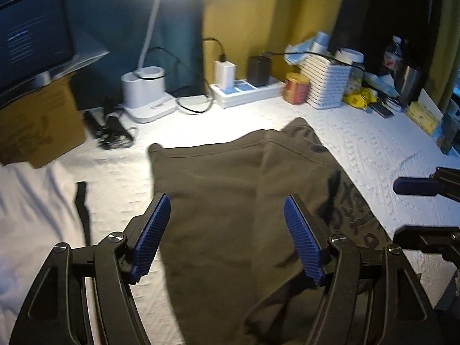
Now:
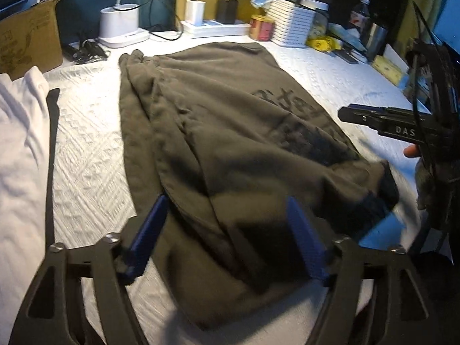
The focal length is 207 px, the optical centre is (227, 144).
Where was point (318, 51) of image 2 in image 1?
[354, 107]
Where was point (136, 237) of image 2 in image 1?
on the gripper
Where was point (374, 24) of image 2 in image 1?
[408, 67]
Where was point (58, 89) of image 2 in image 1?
[84, 184]
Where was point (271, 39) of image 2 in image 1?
[307, 101]
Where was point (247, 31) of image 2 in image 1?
[281, 92]
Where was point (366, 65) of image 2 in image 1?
[401, 115]
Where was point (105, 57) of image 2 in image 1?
[132, 139]
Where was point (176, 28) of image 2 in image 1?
[206, 93]
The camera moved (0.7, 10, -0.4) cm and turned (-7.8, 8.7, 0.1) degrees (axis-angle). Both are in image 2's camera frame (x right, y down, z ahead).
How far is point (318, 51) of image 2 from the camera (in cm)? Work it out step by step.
Same point in image 1: (354, 107)
Lens distortion: too large to triangulate
Depth ~ 50.8 cm
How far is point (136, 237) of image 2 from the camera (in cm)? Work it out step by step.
Same point in image 1: it moves with the camera, so can't triangulate
Depth ~ 7.2 cm
